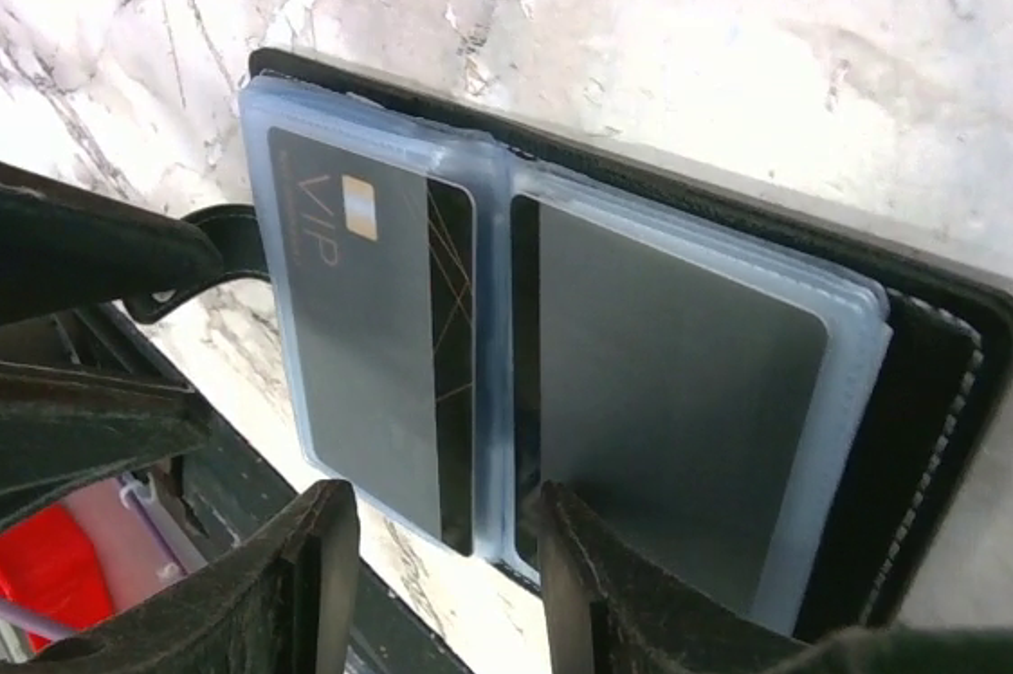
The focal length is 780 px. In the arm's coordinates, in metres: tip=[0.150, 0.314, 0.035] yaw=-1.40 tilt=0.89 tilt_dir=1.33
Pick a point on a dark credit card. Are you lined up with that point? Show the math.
Dark credit card: pixel (667, 357)
Going straight down, the gripper lands at: (493, 469)
Offset right in the picture: about 0.035 m
Offset up in the picture: about 0.041 m
Picture right, in the arm's axes = (cos(yaw), sin(yaw)) = (cos(-1.40), sin(-1.40)) = (0.170, -0.985)
Picture up, in the arm's axes = (-sin(yaw), cos(yaw)) = (0.985, 0.170)
Move = offset right * picture right + offset up * picture up = 0.035 * (0.170, -0.985) + 0.041 * (0.985, 0.170) = (0.046, -0.028) m
New position = tip + move = (0.150, 0.314) + (0.046, -0.028) = (0.196, 0.286) m
Length of the move = sqrt(0.046^2 + (-0.028)^2) = 0.054 m
Lined up (within 0.02 m)? 0.054 >= 0.02, so no
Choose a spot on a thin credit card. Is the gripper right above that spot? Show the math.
Thin credit card: pixel (375, 220)
Going straight down, the gripper lands at: (493, 469)
Offset right in the picture: about -0.025 m
Offset up in the picture: about 0.047 m
Picture right, in the arm's axes = (cos(yaw), sin(yaw)) = (cos(-1.40), sin(-1.40)) = (0.170, -0.985)
Picture up, in the arm's axes = (-sin(yaw), cos(yaw)) = (0.985, 0.170)
Move = offset right * picture right + offset up * picture up = -0.025 * (0.170, -0.985) + 0.047 * (0.985, 0.170) = (0.042, 0.033) m
New position = tip + move = (0.150, 0.314) + (0.042, 0.033) = (0.192, 0.347) m
Length of the move = sqrt(0.042^2 + 0.033^2) = 0.053 m
Lined up (within 0.02 m)? 0.053 >= 0.02, so no
